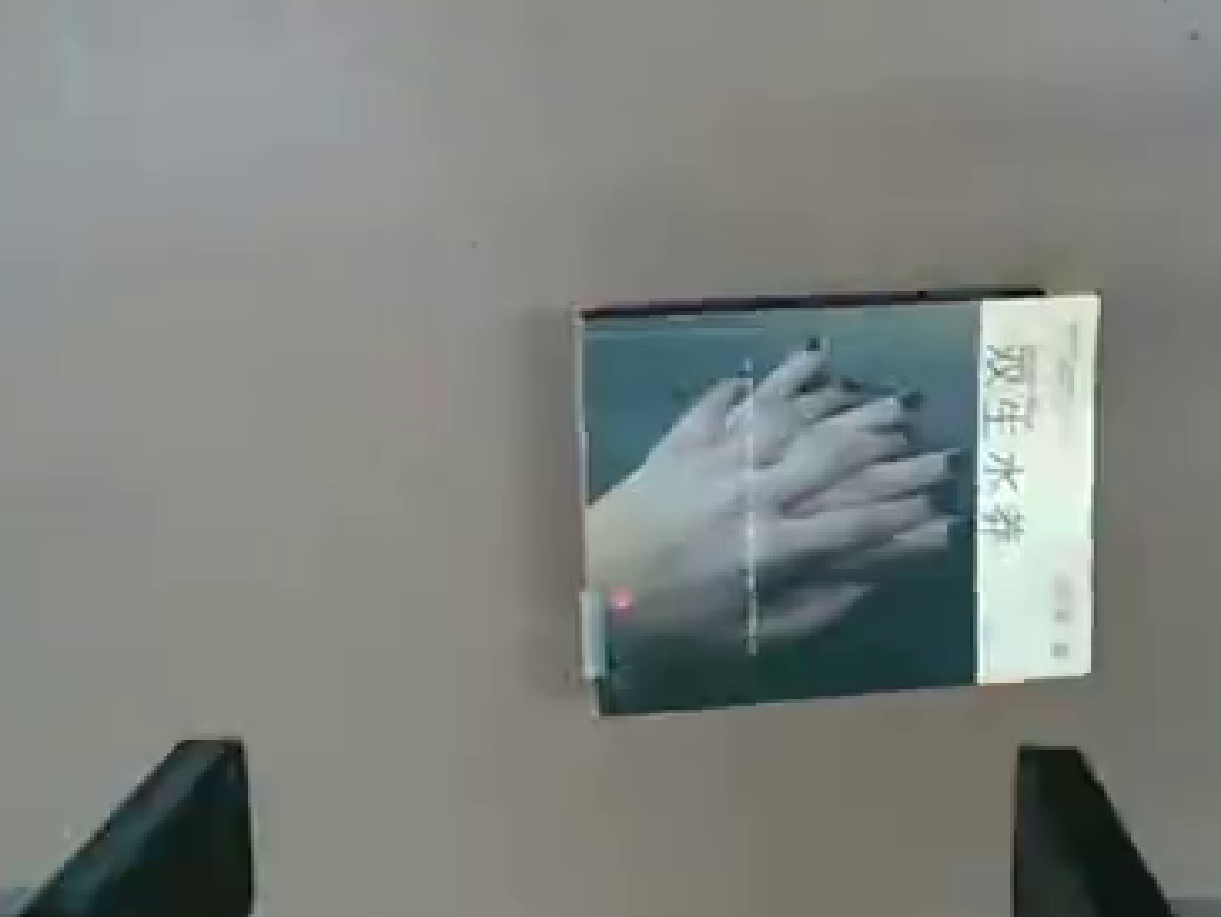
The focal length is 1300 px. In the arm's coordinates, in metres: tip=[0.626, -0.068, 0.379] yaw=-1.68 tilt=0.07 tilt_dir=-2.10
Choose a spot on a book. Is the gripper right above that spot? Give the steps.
Book: at (841, 490)
Spot straight below the gripper: (645, 336)
Offset right in the picture ≈ 0.078 m
Offset up in the picture ≈ -0.066 m
Picture right, in the arm's axes = (cos(yaw), sin(yaw)) = (cos(-1.68), sin(-1.68)) = (-0.109, -0.994)
Picture up, in the arm's axes = (-sin(yaw), cos(yaw)) = (0.994, -0.109)
Move = offset right × picture right + offset up × picture up = 0.078 × (-0.109, -0.994) + (-0.066) × (0.994, -0.109) = (-0.074, -0.070) m
Goal = tip + move = (0.626, -0.068) + (-0.074, -0.070) = (0.552, -0.138) m
Length of the move = √((-0.074)² + (-0.070)²) = 0.102 m
Lined up (within 0.02 m)? 0.102 ≥ 0.02, so no
